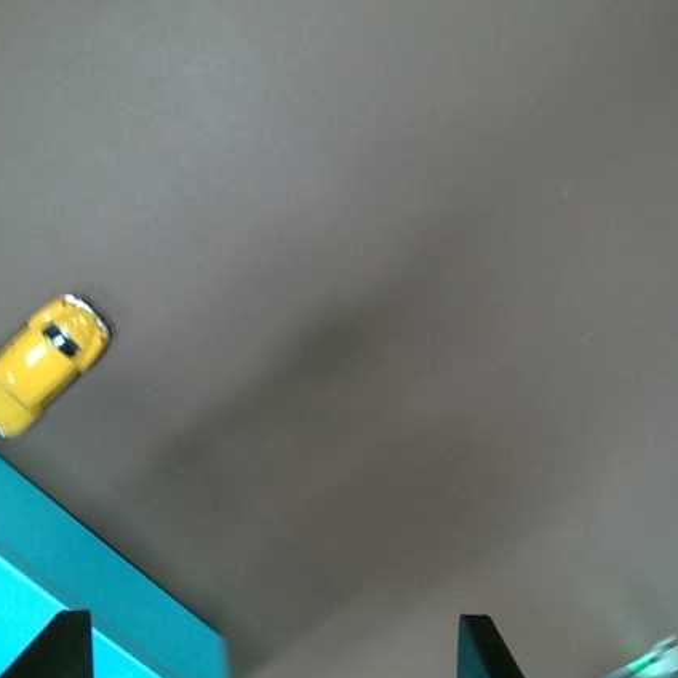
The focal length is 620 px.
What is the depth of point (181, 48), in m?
0.376
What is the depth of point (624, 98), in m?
0.418
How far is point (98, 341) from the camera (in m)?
0.416
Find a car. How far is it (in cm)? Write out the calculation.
Pixel: (34, 365)
Edges: (12, 339), (62, 390)
Size in pixels = √((62 - 12)² + (390 - 339)²) = 71 px
Actual size ≈ 4.5 cm
Distance = focal length · actual size / size in pixels = 620 · 4.5 / 71 = 39.3 cm
